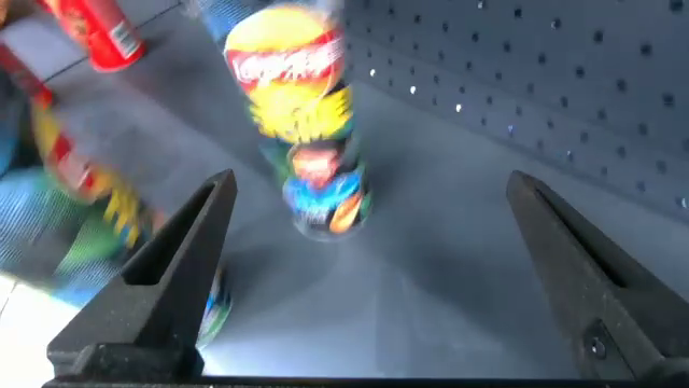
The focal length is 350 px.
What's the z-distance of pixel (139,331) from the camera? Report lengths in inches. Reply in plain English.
Pixel (139,331) appears at a camera distance of 2.5 in.

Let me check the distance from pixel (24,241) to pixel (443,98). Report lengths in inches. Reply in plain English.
Taking depth into account, pixel (24,241) and pixel (443,98) are 11.5 in apart.

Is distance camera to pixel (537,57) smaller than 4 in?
no

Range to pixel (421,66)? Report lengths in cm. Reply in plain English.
Pixel (421,66) sits 30.5 cm from the camera.

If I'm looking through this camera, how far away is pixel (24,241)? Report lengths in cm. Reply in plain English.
The range from the camera to pixel (24,241) is 11.4 cm.

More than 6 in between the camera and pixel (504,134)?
yes

